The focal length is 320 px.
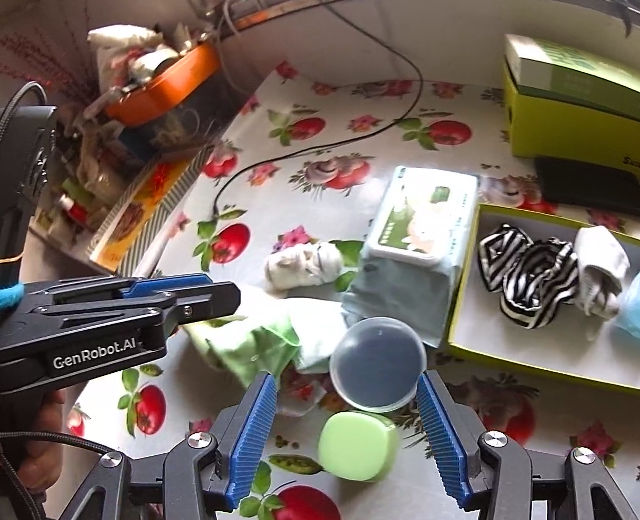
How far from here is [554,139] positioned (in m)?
0.298

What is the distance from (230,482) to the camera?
0.063 metres

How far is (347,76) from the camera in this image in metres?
0.558

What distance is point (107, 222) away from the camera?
25.13 inches

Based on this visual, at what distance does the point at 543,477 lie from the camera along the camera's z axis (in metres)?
0.051

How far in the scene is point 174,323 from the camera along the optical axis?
13.1 cm

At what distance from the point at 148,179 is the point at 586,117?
0.865 metres

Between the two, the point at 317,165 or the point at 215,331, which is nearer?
the point at 215,331

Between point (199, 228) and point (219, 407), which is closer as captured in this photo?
point (219, 407)

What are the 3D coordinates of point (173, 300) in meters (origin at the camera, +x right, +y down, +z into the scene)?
(-0.068, 0.017, 0.133)

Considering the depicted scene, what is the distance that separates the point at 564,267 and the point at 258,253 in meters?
0.344

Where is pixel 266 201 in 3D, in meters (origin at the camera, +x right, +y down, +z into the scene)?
(-0.079, -0.087, 0.455)

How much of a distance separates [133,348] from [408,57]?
583mm

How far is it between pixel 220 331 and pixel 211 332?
0.048 ft

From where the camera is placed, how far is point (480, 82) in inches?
17.42

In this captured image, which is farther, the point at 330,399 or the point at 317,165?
the point at 317,165

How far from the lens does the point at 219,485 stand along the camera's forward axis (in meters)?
0.061
